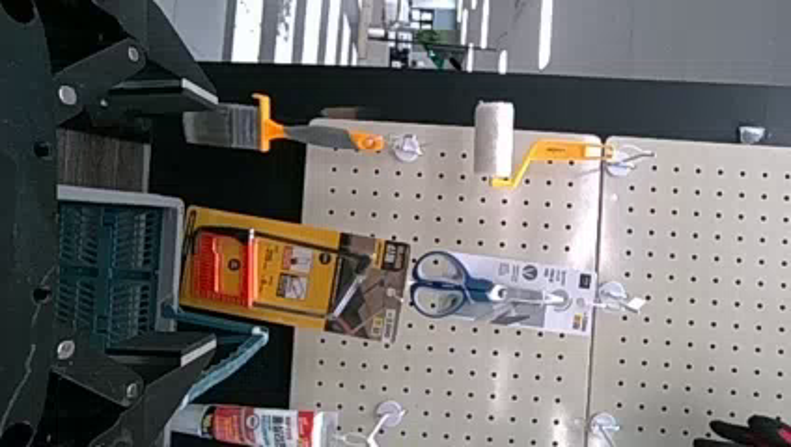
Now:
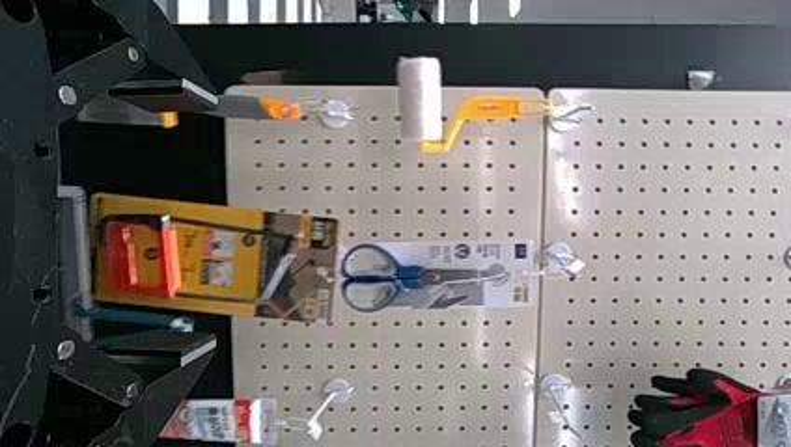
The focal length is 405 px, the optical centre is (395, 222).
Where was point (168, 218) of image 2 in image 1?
[253, 233]
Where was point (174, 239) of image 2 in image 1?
[256, 252]
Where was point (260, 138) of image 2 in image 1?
[336, 166]
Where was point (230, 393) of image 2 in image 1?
[286, 406]
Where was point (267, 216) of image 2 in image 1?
[344, 237]
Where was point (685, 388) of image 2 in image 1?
[746, 436]
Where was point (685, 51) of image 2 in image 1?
[737, 108]
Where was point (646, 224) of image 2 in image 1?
[699, 269]
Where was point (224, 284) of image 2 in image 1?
[299, 297]
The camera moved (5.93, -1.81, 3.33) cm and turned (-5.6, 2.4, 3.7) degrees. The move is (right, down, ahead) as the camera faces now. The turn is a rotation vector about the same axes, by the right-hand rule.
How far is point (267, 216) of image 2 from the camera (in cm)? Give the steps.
Same point in image 1: (344, 237)
Lens distortion: small
Without the rotation = (344, 237) rotated by (5.6, -2.4, -3.7) degrees = (326, 201)
Parallax in x = 326 − 267 = 59 px
Pixels from centre = 326 − 395 = -69 px
Depth = (focal length × move right − pixels from centre × move ahead) ÷ parallax = (405 × 5.93 − (-69) × 3.33) ÷ 59 = (2401.65 − (-229.77)) ÷ 59 = 2631.42 ÷ 59 = 44.6 cm
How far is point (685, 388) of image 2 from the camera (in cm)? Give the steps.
Same point in image 1: (746, 436)
Lens distortion: small
Without the rotation = (746, 436) rotated by (5.6, -2.4, -3.7) degrees = (715, 361)
Parallax in x = 715 − 685 = 30 px
Pixels from centre = 715 − 395 = 320 px
Depth = (focal length × move right − pixels from centre × move ahead) ÷ parallax = (405 × 5.93 − 320 × 3.33) ÷ 30 = (2401.65 − 1065.6) ÷ 30 = 1336.05 ÷ 30 = 44.5 cm
